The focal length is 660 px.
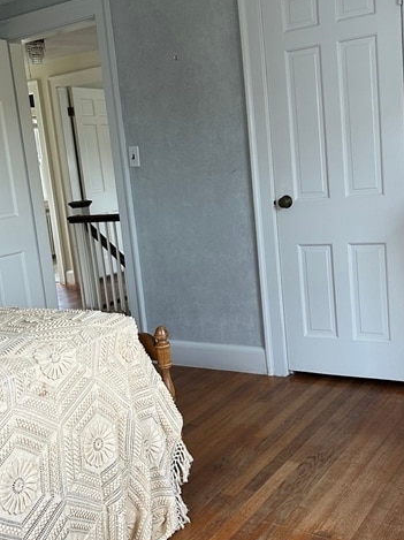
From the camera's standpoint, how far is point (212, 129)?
144 inches

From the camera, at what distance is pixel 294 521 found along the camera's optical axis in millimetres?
2217

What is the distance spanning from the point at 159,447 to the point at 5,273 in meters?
2.44

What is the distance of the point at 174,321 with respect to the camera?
4.05 meters

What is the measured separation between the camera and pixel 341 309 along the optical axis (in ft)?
11.3

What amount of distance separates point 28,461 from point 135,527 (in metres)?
0.52

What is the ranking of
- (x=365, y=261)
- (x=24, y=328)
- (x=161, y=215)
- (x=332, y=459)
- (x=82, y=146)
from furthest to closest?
1. (x=82, y=146)
2. (x=161, y=215)
3. (x=365, y=261)
4. (x=332, y=459)
5. (x=24, y=328)

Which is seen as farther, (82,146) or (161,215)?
(82,146)

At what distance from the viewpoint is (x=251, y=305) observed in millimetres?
3741

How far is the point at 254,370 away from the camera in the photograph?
149 inches

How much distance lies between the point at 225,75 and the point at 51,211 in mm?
4660

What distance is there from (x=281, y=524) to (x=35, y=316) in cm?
108

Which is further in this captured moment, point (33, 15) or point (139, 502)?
point (33, 15)

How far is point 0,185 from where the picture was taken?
4.26m

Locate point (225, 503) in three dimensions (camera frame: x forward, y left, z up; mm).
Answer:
(2371, -83, -840)

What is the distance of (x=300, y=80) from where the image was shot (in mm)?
3326

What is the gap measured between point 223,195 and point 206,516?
1.90 metres

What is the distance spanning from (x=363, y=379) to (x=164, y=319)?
1.27 m

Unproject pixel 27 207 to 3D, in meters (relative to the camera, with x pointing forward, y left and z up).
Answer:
(4.43, 1.17, 0.41)

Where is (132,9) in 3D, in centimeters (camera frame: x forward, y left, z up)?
(381, 39, 148)

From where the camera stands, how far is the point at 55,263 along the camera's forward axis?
8.27 metres

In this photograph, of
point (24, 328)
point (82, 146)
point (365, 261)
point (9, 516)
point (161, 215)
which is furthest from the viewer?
point (82, 146)

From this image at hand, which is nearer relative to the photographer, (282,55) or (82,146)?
(282,55)
